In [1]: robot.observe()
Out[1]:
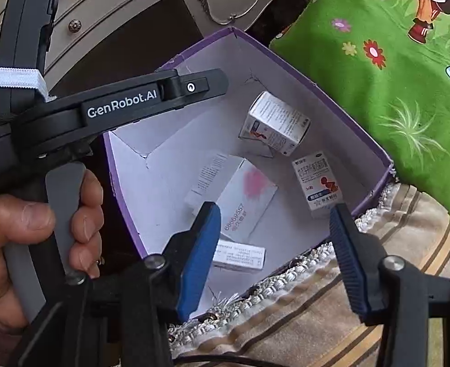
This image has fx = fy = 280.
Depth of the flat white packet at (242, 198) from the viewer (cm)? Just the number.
33.7

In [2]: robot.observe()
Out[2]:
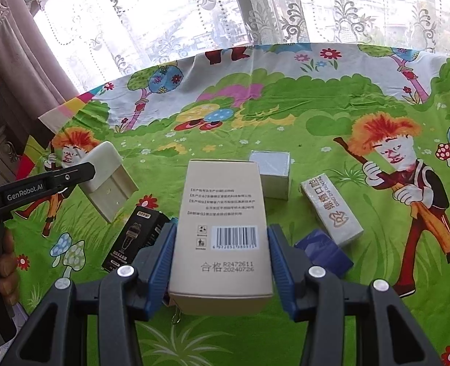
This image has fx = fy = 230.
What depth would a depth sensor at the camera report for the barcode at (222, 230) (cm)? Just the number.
11.5

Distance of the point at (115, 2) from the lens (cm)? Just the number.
40.1

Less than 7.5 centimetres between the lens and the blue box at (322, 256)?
no

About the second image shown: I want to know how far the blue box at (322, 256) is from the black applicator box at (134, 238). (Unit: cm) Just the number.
17.5

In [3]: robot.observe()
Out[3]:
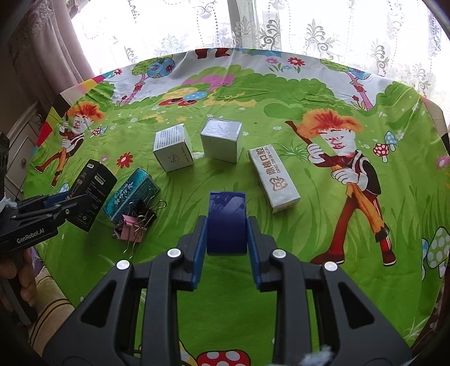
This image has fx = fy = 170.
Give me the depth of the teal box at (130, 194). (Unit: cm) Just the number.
16.5

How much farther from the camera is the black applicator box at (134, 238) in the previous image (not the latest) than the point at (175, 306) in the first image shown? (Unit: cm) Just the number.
13.7

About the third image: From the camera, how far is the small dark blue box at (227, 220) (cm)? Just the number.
11.6

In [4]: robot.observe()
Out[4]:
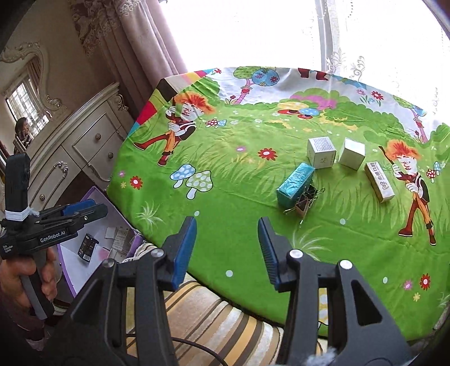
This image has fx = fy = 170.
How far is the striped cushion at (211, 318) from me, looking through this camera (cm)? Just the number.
13.5

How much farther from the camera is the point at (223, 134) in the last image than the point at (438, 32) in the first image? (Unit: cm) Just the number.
17.1

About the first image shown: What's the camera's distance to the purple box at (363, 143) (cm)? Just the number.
24.2

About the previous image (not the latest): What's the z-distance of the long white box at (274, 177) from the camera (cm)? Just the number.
17.6

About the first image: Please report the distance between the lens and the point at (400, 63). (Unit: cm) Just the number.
24.2

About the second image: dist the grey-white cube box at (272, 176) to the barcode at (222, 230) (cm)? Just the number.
11.3

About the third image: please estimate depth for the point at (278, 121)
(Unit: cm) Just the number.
25.8

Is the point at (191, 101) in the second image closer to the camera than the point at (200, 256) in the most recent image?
no

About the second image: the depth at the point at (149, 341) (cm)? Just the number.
17.0

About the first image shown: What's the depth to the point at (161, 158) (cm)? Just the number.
45.4

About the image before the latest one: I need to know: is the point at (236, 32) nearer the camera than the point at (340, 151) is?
no

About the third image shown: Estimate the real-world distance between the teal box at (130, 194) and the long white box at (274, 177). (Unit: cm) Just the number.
15.5

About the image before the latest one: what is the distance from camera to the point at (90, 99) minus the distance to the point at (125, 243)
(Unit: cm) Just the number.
19.8

